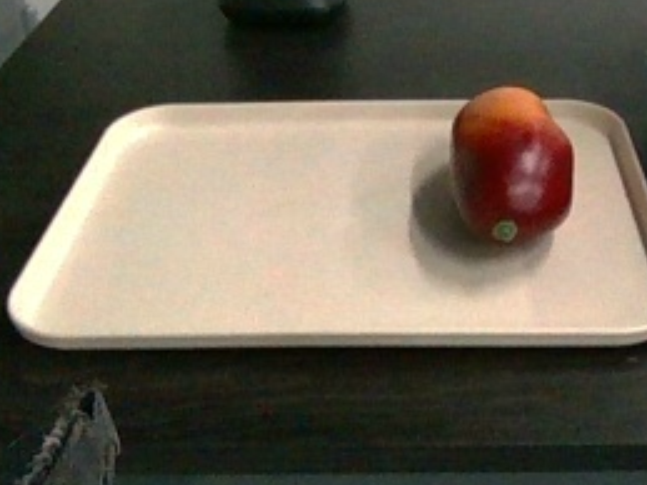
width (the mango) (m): 0.059
